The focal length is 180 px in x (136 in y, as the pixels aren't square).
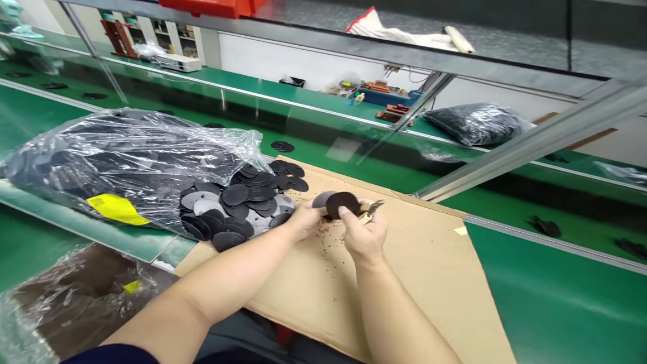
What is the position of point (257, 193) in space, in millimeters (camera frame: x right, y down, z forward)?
(-143, 35, 369)

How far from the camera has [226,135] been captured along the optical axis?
33.3cm

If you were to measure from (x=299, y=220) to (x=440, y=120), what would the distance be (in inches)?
47.81

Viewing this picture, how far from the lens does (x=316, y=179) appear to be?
21.03 inches

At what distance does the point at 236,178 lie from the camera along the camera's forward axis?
1.295 ft

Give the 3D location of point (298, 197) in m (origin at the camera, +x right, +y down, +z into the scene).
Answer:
(-0.065, 0.055, 0.464)

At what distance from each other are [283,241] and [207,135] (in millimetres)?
318

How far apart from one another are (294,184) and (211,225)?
0.812 ft

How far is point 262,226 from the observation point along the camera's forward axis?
14.10 inches

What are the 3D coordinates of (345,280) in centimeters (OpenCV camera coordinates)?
(3.6, 23.9, 35.8)

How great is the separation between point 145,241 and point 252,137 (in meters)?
0.359

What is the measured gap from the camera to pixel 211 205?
319 mm

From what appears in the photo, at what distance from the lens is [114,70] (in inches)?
32.66

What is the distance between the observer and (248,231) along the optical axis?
33.3 cm

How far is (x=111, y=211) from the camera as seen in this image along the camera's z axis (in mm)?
210

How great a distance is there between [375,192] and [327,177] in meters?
0.146

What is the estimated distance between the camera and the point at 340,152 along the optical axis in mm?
1667
